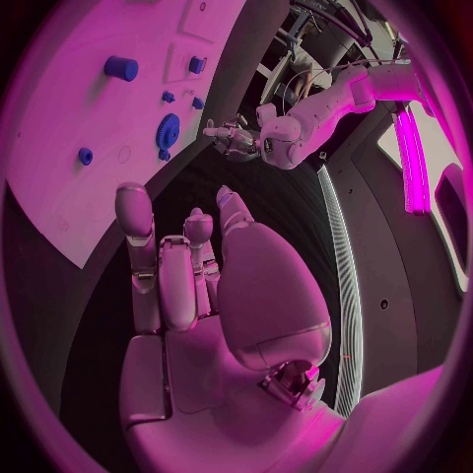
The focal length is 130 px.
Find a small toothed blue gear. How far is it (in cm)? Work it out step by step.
Position in the image: (168, 130)
Edges: (159, 157), (174, 114)
Size in the image = √((174 − 159)² + (157 − 114)²) = 46 px
Actual size ≈ 7.6 cm
Depth = focal length × actual size / size in the image = 130 × 7.6 / 46 = 21.5 cm
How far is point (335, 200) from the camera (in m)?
1.78
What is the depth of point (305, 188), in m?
1.67
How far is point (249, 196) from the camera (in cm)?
98.4
